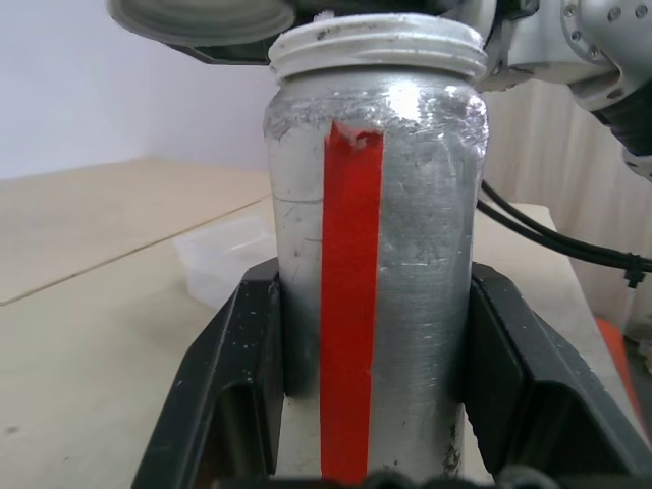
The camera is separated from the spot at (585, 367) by six centimetres.
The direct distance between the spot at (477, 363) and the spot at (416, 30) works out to six centimetres.
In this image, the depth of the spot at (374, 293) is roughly seven centimetres.
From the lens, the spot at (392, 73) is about six centimetres away.
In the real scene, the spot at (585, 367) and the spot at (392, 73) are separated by five centimetres, point to point.
